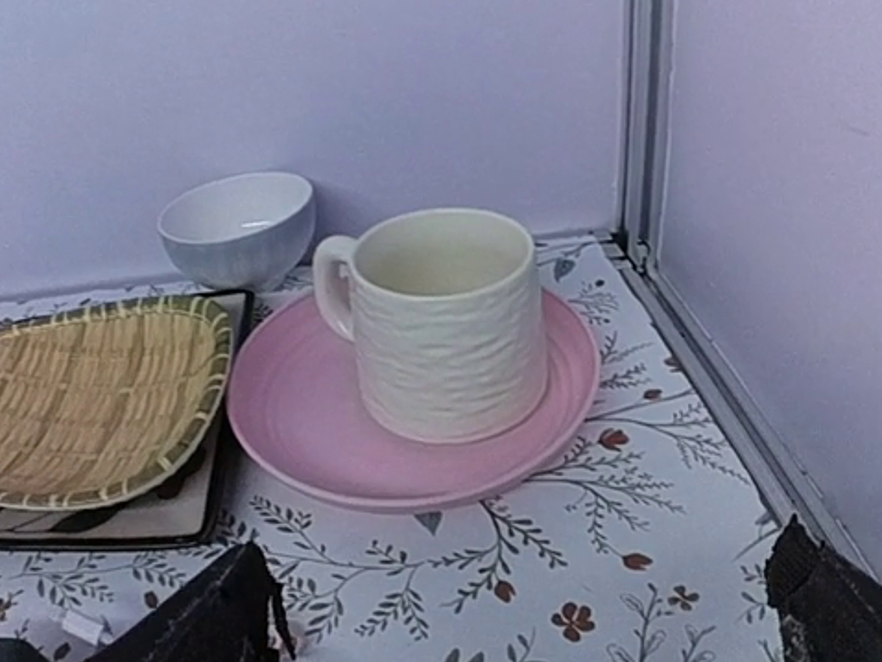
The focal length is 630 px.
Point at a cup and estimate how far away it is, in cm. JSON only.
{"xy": [419, 360], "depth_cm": 27.1}
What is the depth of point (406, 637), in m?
0.211
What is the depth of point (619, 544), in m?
0.249
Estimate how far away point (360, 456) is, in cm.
29.1
